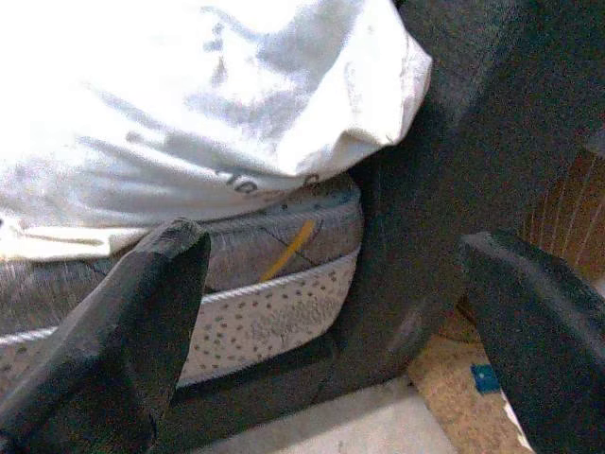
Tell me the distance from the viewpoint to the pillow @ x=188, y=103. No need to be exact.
~251 mm

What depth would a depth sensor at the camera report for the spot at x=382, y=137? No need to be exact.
~277 mm

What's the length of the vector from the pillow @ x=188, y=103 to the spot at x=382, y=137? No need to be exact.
~136 mm

